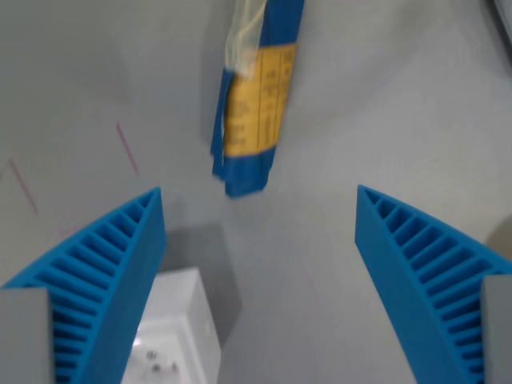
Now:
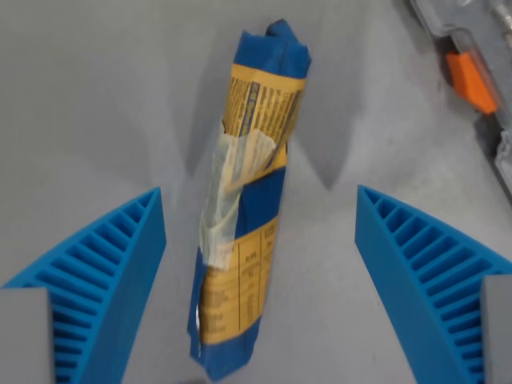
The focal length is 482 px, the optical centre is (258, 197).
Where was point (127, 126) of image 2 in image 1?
out of view
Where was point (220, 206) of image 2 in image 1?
[247, 10]
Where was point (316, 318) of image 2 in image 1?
[325, 161]
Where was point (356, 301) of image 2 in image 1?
[363, 145]
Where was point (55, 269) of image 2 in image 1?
on the gripper
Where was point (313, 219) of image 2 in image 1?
[327, 57]
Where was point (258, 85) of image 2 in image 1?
out of view
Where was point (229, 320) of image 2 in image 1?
[249, 134]
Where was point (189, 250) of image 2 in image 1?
[211, 85]
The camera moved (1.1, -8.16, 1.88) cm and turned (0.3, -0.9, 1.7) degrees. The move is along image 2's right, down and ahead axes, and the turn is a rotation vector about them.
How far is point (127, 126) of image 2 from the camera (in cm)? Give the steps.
In image 1: out of view, so can't triangulate
Depth ≈ 21.1 cm
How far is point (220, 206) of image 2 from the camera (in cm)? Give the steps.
In image 1: (247, 10)
Lens distortion: small
With the camera's turn undone = (247, 10) rotated by (-0.3, 0.9, -1.7) degrees = (249, 13)
Shift in y = 13 − 206 = -193 px
Pixels from centre = 13 − 197 = -184 px
Depth = (focal length × move down − pixels from centre × move ahead) / shift = (482 × (-8.16) − (-184) × 1.88) / (-193) = (-3933.12 − (-345.92)) / (-193) = -3587.2 / (-193) = 18.6 cm
